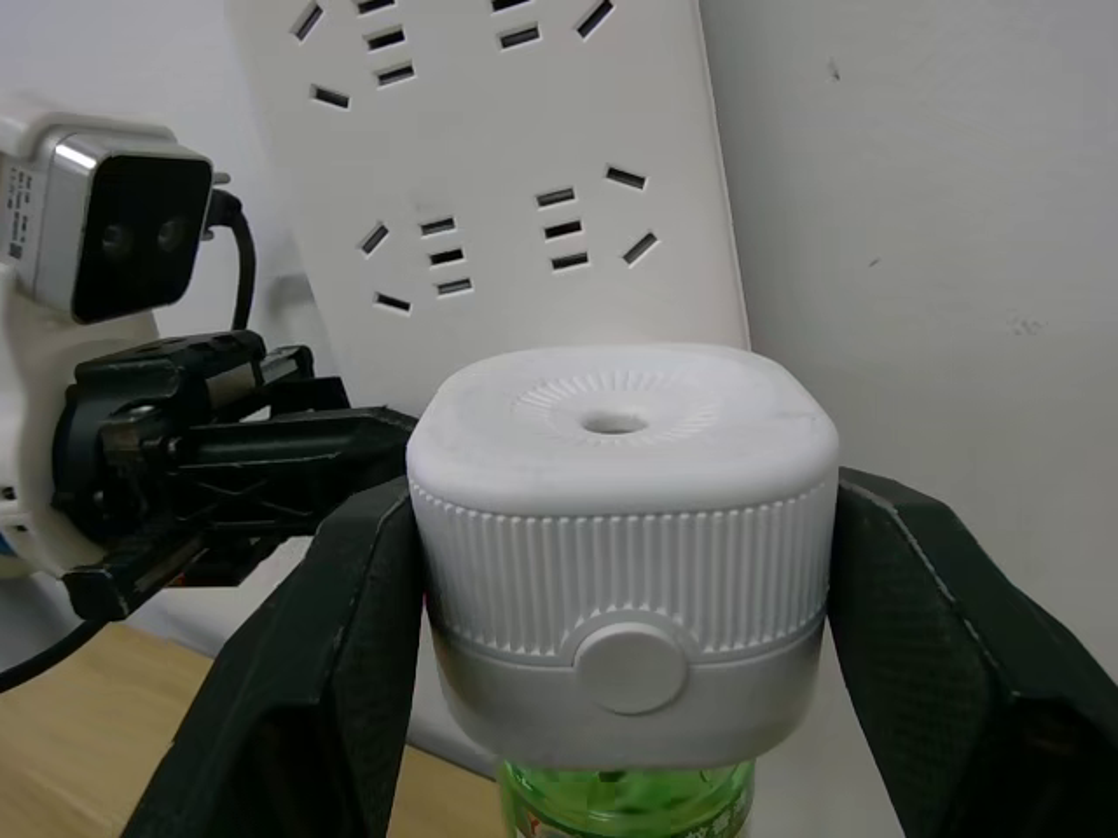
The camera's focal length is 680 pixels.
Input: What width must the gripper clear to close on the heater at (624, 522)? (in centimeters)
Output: 5.0 centimeters, roughly.
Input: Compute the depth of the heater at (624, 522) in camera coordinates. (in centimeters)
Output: 7.5 centimeters or so.
